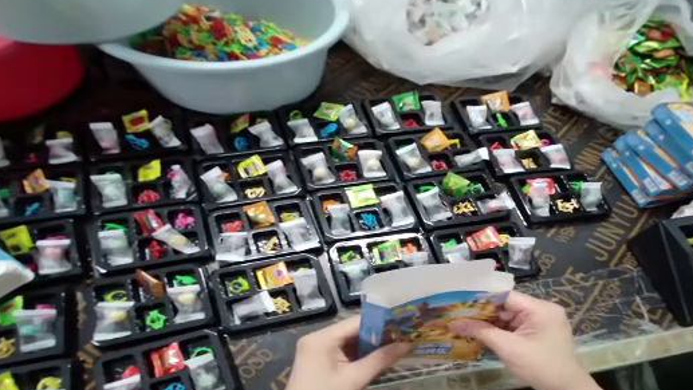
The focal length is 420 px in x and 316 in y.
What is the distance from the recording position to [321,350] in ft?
0.916

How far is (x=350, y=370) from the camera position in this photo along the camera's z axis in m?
0.269

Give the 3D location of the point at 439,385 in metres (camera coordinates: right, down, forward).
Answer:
(0.085, 0.233, 0.340)

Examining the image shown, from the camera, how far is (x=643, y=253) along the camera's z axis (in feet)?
1.528

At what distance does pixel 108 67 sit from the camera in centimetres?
71.6

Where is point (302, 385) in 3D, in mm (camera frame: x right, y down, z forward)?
(-32, 176, 264)

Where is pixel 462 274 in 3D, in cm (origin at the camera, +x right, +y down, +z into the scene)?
(7.9, 7.0, 26.7)

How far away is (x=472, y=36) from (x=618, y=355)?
58.8cm

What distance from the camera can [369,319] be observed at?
0.895 feet

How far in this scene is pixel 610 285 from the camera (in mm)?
447

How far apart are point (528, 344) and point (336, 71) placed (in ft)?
2.081

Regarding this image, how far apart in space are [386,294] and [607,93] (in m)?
0.546

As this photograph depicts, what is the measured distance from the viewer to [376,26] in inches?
24.15

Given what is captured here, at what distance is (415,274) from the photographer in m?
0.257

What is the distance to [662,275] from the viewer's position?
437mm
